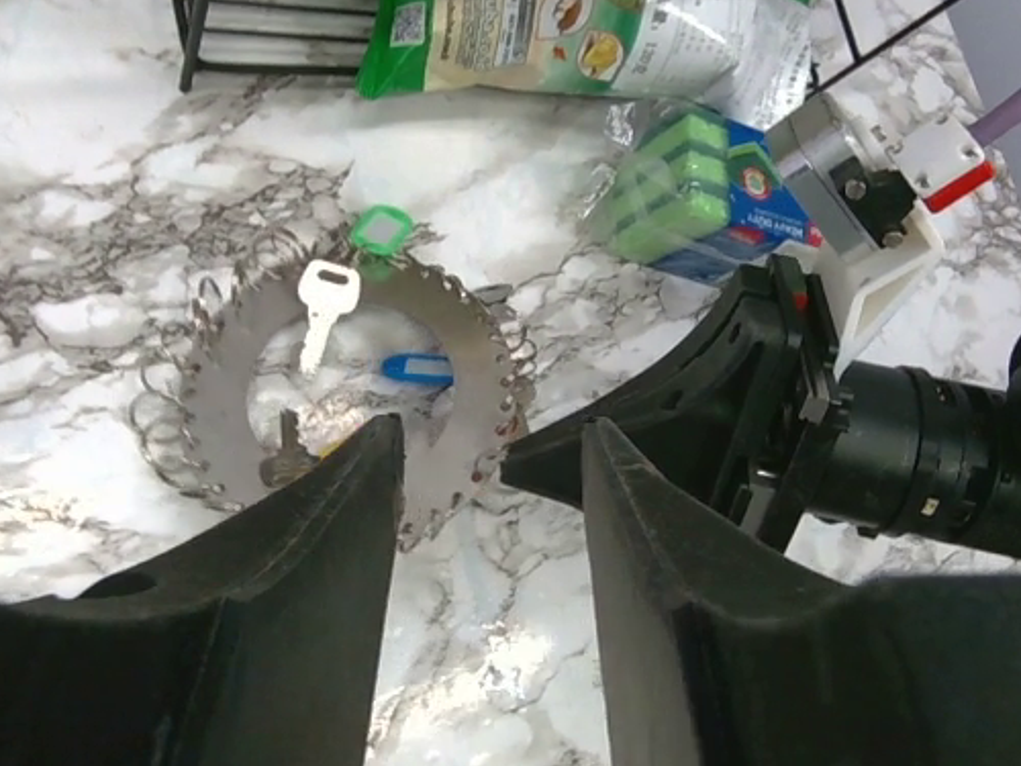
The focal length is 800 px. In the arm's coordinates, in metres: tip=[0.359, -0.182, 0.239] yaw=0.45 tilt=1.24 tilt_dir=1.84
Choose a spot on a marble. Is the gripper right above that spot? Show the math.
Marble: at (54, 190)
Spot straight below the gripper: (262, 524)
Gap right in the picture ≈ -0.098 m
Gap up in the picture ≈ 0.132 m
Picture right, in the arm's axes = (cos(yaw), sin(yaw)) = (cos(0.45), sin(0.45)) = (0.900, 0.435)
Picture up, in the arm's axes = (-sin(yaw), cos(yaw)) = (-0.435, 0.900)
Move = gap right * picture right + gap up * picture up = -0.098 * (0.900, 0.435) + 0.132 * (-0.435, 0.900) = (-0.146, 0.076) m
Target = tip + move = (0.359, -0.182) + (-0.146, 0.076) = (0.213, -0.106) m
Distance to move = sqrt((-0.146)^2 + 0.076^2) = 0.165 m
Lined up (within 0.02 m)? 0.165 >= 0.02, so no
